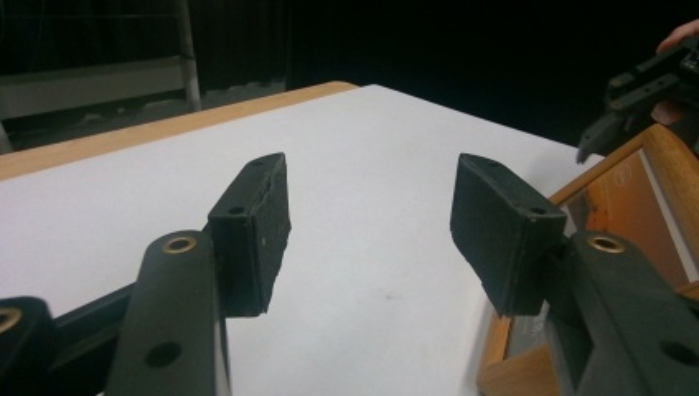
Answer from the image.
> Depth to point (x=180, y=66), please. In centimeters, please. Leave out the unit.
169.7
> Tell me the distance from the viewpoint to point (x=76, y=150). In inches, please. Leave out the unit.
14.6
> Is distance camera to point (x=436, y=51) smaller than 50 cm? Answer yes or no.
no
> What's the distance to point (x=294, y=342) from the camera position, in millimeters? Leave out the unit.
200
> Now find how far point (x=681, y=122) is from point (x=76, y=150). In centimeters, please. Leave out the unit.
56.8
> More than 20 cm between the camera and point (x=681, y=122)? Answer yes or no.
yes
